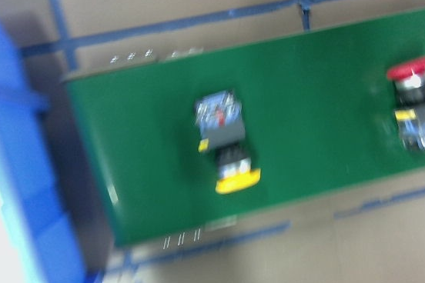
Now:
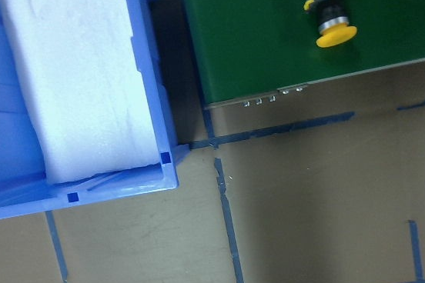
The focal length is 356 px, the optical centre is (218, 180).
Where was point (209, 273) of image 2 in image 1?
out of view
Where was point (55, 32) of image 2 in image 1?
out of view
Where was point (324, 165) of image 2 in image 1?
[260, 281]
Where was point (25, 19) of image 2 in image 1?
out of view
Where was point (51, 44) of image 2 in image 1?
out of view
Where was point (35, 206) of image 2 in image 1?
out of view
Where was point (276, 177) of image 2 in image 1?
out of view
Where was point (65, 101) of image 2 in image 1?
out of view
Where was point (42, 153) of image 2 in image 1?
out of view
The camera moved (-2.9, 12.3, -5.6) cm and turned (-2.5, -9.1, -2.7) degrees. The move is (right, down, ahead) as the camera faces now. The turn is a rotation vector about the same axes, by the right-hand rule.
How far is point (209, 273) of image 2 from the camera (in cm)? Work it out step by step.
Same point in image 1: out of view, so can't triangulate
Depth by eye ≈ 49.0 cm
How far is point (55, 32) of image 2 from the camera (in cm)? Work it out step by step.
Same point in image 1: out of view, so can't triangulate
Depth by eye ≈ 40.9 cm
